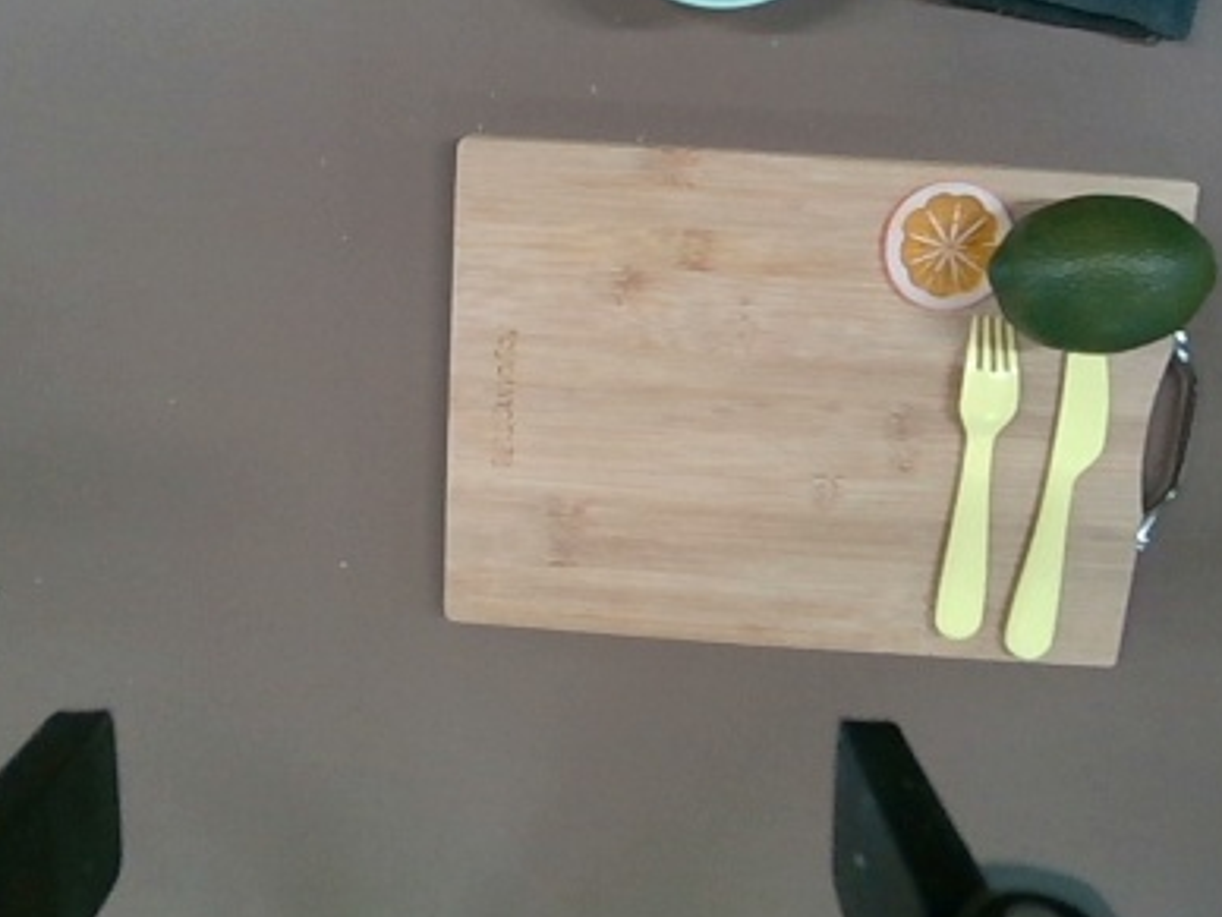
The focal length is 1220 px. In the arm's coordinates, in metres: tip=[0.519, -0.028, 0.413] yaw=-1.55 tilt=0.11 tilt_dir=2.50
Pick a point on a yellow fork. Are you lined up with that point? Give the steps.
Yellow fork: pixel (990, 386)
Where the gripper would land: (596, 256)
Error right in the picture ≈ 0.179 m
Error up in the picture ≈ -0.059 m
Picture right, in the arm's axes = (cos(yaw), sin(yaw)) = (cos(-1.55), sin(-1.55)) = (0.021, -1.000)
Picture up, in the arm's axes = (-sin(yaw), cos(yaw)) = (1.000, 0.021)
Move = error right × picture right + error up × picture up = 0.179 × (0.021, -1.000) + (-0.059) × (1.000, 0.021) = (-0.055, -0.180) m
New position = tip + move = (0.519, -0.028) + (-0.055, -0.180) = (0.464, -0.208) m
Distance to move = √((-0.055)² + (-0.180)²) = 0.188 m
Lined up (within 0.02 m)? 0.188 ≥ 0.02, so no
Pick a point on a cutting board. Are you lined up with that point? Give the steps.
Cutting board: pixel (703, 411)
Where the gripper would land: (596, 256)
Error right in the picture ≈ 0.049 m
Error up in the picture ≈ -0.074 m
Picture right, in the arm's axes = (cos(yaw), sin(yaw)) = (cos(-1.55), sin(-1.55)) = (0.021, -1.000)
Picture up, in the arm's axes = (-sin(yaw), cos(yaw)) = (1.000, 0.021)
Move = error right × picture right + error up × picture up = 0.049 × (0.021, -1.000) + (-0.074) × (1.000, 0.021) = (-0.073, -0.051) m
New position = tip + move = (0.519, -0.028) + (-0.073, -0.051) = (0.446, -0.079) m
Distance to move = √((-0.073)² + (-0.051)²) = 0.089 m
Lined up (within 0.02 m)? 0.089 ≥ 0.02, so no
